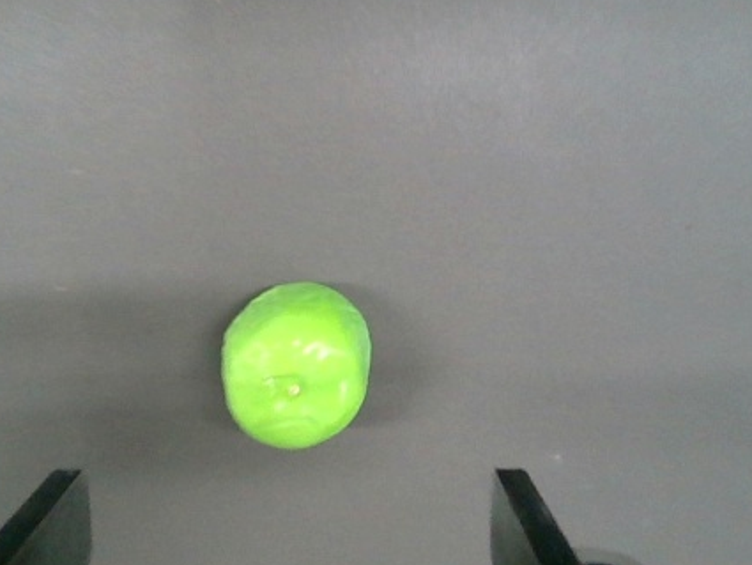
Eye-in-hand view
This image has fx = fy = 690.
**Question:** Estimate depth: the apple @ (x=294, y=365). A rough figure will do. Use a full sentence.
**Answer:** The apple @ (x=294, y=365) appears at a camera distance of 30 cm.

**Question:** how wide would u say the apple @ (x=294, y=365) is
A rough figure will do. Use a full sentence.
**Answer:** A grasp on the apple @ (x=294, y=365) requires a jaw opening of about 7 cm.

